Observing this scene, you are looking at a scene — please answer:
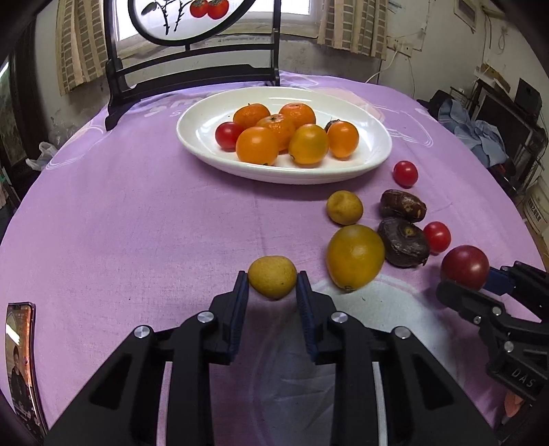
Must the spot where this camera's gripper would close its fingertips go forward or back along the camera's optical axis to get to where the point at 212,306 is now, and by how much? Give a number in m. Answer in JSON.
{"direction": "back", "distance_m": 0.041}

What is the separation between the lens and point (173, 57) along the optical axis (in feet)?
0.907

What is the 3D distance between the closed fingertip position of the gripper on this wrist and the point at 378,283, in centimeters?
7.6

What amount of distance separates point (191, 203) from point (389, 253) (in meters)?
0.163

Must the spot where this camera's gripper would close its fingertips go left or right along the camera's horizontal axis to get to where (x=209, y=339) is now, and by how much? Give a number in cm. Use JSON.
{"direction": "left", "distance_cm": 2.3}

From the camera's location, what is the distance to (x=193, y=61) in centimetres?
71.8

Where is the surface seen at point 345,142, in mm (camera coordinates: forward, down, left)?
(190, -83, -73)

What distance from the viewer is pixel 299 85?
380 millimetres

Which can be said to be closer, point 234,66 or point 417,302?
point 417,302

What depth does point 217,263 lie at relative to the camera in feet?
0.452

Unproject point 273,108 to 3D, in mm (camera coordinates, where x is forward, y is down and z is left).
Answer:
(287, -178, -4)

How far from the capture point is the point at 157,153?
21.7cm

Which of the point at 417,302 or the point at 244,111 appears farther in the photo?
the point at 244,111

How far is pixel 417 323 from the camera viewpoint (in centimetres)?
11.1

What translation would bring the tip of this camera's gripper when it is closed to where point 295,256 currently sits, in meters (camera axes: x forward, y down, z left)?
(0.013, -0.014, -0.017)

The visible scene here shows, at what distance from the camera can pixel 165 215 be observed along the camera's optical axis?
6.34 inches

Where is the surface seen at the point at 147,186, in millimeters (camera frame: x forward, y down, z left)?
(182, -40, 124)

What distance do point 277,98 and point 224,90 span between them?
5.41 inches

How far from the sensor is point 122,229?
5.90 inches

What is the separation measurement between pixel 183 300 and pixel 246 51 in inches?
41.26

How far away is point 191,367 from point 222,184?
0.158m

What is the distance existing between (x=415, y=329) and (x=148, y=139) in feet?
1.178

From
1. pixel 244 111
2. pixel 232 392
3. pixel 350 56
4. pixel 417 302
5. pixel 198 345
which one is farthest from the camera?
pixel 350 56

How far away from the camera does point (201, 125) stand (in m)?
0.238

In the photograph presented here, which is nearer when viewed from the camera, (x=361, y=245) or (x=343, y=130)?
(x=361, y=245)

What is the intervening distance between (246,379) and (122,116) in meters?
0.500

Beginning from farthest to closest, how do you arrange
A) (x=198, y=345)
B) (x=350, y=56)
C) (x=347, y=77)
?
(x=347, y=77)
(x=350, y=56)
(x=198, y=345)
